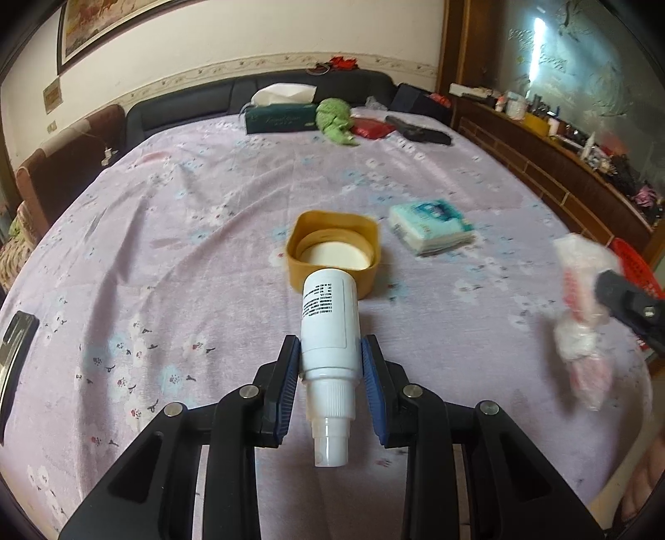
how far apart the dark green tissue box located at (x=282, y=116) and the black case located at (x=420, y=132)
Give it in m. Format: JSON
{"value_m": 0.280}
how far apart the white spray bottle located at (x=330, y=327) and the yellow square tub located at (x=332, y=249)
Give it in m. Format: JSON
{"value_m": 0.097}
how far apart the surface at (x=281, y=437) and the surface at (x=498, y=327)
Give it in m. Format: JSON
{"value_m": 0.175}
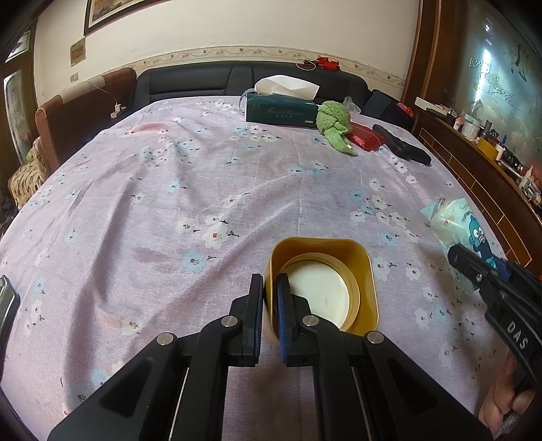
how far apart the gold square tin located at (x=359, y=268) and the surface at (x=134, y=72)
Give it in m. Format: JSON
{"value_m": 2.172}
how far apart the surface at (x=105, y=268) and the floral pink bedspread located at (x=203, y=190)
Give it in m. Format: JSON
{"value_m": 0.135}
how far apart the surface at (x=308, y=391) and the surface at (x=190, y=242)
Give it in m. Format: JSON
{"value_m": 0.149}
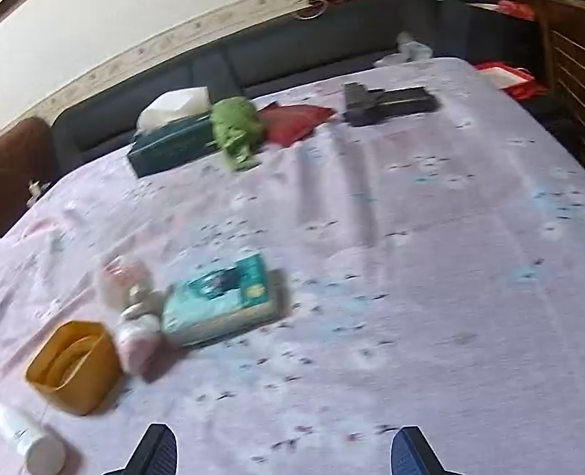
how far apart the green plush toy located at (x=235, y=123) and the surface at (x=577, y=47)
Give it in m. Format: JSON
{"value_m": 0.887}
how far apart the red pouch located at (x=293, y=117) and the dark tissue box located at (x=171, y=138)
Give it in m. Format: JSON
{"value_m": 0.176}
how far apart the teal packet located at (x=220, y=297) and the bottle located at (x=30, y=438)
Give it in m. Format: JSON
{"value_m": 0.154}
